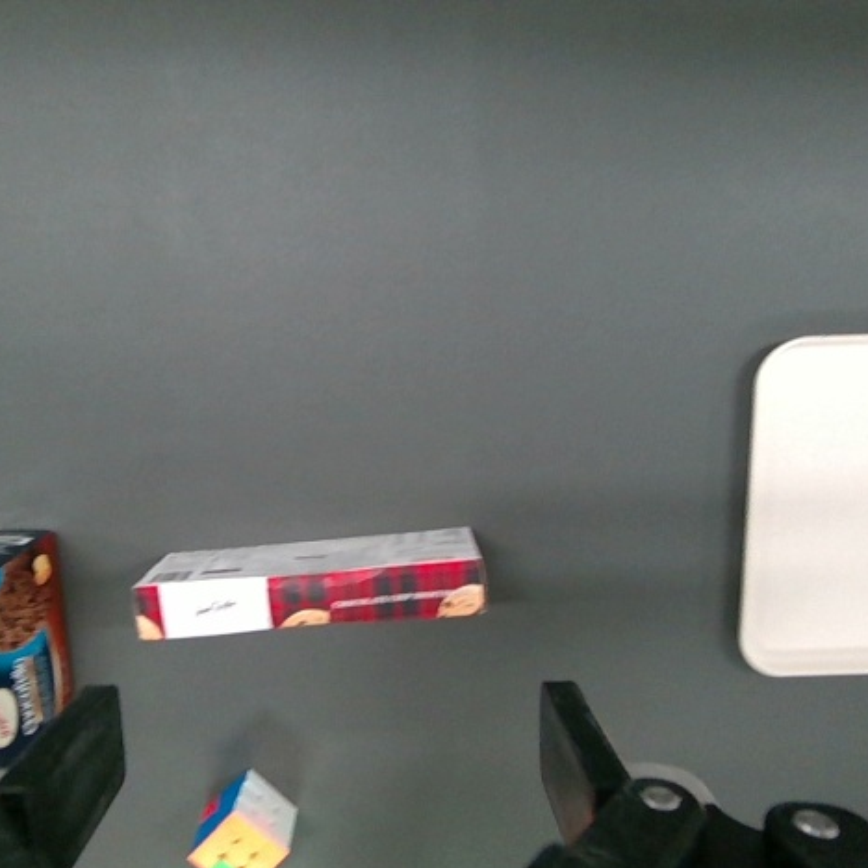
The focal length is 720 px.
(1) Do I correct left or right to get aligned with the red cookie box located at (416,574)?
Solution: The red cookie box located at (416,574)? right.
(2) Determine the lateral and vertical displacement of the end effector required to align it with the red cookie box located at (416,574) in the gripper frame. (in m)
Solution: Move the gripper 0.039 meters right and 0.078 meters down.
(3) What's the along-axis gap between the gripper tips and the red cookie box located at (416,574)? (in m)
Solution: 0.306 meters ahead.
